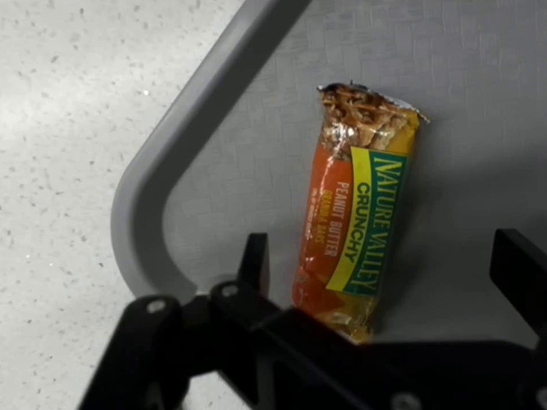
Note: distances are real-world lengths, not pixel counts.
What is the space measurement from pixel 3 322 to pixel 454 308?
0.820 feet

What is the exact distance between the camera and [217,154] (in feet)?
0.699

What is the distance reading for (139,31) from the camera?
209 mm

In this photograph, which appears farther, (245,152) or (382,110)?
(245,152)

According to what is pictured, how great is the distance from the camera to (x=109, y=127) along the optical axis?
21.9 centimetres

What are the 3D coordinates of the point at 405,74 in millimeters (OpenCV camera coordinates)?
(63, -63, 194)

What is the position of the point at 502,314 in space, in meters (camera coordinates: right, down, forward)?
(0.119, 0.057, 0.209)

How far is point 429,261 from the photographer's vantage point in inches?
8.24

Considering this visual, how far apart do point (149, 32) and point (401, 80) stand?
0.413 ft

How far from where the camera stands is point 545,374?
7.1 centimetres

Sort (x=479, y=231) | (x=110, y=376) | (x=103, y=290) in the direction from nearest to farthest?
(x=110, y=376) < (x=479, y=231) < (x=103, y=290)

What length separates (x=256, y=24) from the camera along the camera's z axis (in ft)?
0.607

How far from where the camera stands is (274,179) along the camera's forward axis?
21.2cm

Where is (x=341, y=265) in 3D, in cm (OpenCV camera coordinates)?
(3.1, 2.8, 18.8)

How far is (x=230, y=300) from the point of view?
0.109m

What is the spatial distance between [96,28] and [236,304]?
0.172 metres

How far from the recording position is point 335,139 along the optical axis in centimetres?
18.3

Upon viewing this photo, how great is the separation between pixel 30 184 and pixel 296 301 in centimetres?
15.4

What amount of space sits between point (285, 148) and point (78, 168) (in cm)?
11.0

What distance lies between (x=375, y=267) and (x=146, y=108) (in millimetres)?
138

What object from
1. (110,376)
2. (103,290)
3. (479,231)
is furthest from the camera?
(103,290)

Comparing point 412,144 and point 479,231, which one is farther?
point 479,231

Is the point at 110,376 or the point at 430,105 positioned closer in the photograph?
the point at 110,376
